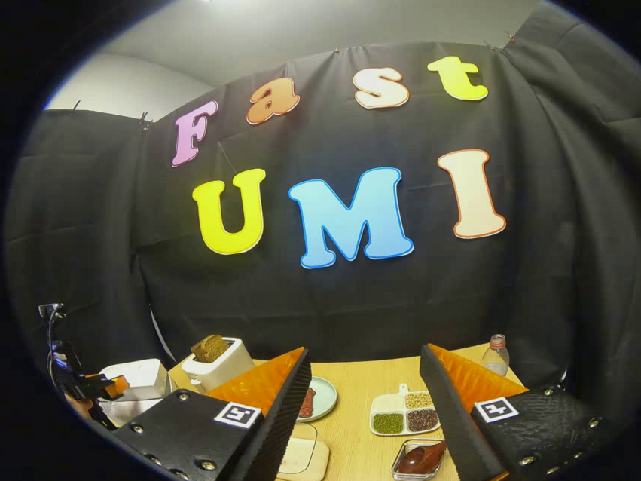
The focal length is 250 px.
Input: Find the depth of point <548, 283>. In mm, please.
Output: Approximately 530 mm
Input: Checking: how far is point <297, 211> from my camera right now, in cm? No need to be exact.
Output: Approximately 80 cm
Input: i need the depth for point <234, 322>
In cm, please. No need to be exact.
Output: Approximately 88 cm
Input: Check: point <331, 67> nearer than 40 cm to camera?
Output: No
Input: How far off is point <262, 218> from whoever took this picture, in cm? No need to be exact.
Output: Approximately 83 cm
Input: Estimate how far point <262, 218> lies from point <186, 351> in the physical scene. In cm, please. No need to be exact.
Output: Approximately 84 cm
